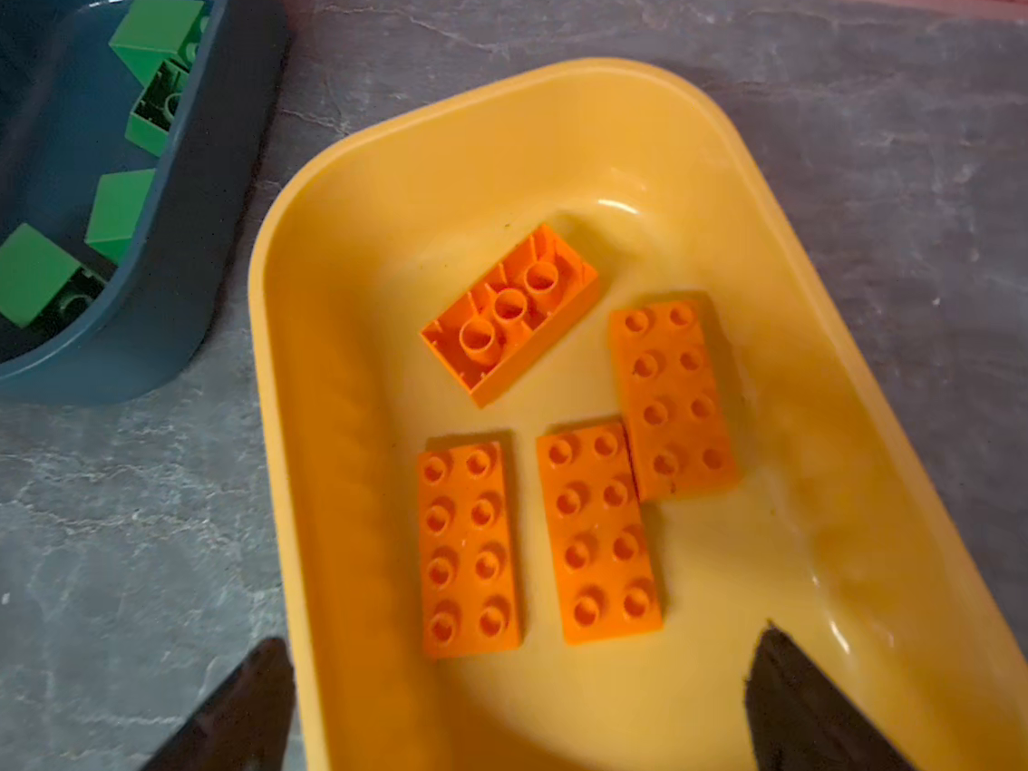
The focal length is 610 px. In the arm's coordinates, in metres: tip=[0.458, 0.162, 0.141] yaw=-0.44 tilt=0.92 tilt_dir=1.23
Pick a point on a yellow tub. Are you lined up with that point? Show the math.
Yellow tub: at (314, 288)
Going straight down, the gripper lands at: (558, 656)
Offset right in the image ≈ -0.080 m
Offset up in the image ≈ 0.111 m
Image right, in the arm's axes = (cos(yaw), sin(yaw)) = (cos(-0.44), sin(-0.44)) = (0.905, -0.426)
Image up, in the arm's axes = (-sin(yaw), cos(yaw)) = (0.426, 0.905)
Move = offset right × image right + offset up × image up = -0.080 × (0.905, -0.426) + 0.111 × (0.426, 0.905) = (-0.025, 0.135) m
Target = tip + move = (0.458, 0.162) + (-0.025, 0.135) = (0.433, 0.297) m
Length of the move = √((-0.025)² + 0.135²) = 0.137 m
Lined up (within 0.02 m)? 0.137 ≥ 0.02, so no
